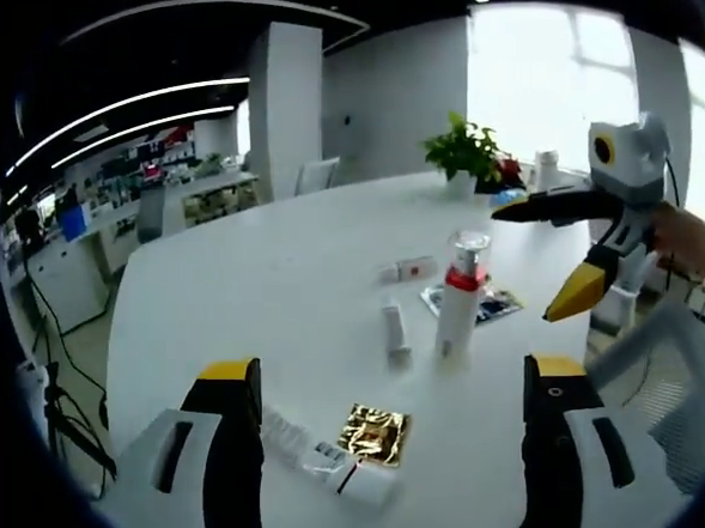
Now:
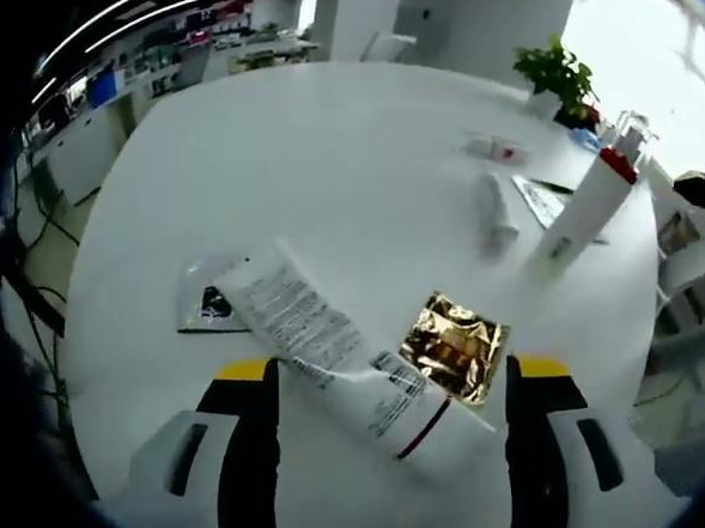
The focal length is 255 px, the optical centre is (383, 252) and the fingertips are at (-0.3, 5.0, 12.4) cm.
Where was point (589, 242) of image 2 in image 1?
[466, 336]
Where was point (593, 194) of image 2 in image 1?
[451, 306]
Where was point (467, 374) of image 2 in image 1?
[383, 448]
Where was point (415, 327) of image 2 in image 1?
[346, 427]
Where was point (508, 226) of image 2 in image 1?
[400, 349]
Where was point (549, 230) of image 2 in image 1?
[437, 335]
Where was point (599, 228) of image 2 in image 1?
[467, 325]
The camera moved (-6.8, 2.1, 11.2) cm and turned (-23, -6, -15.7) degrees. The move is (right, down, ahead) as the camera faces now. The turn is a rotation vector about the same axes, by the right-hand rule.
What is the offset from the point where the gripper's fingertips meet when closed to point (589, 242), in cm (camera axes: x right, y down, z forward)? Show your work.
Same point in image 1: (466, 336)
Lens distortion: too large to triangulate
Estimated depth: about 16.4 cm
Right of the camera: about 17.6 cm
Down from the camera: about -0.8 cm
From the fingertips = (right, down, depth) - fingertips = (17.6, -0.8, 16.4) - (-0.3, 5.0, 12.4) = (17.9, -5.8, 4.0) cm
If I closed now, would that point be between the fingertips? no
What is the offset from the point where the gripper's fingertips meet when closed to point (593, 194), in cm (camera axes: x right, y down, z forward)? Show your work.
Same point in image 1: (451, 306)
Lens distortion: too large to triangulate
Estimated depth: about 14.1 cm
Right of the camera: about 16.0 cm
Down from the camera: about -4.4 cm
From the fingertips = (right, down, depth) - fingertips = (16.0, -4.4, 14.1) - (-0.3, 5.0, 12.4) = (16.3, -9.4, 1.7) cm
If I closed now, would that point be between the fingertips? no
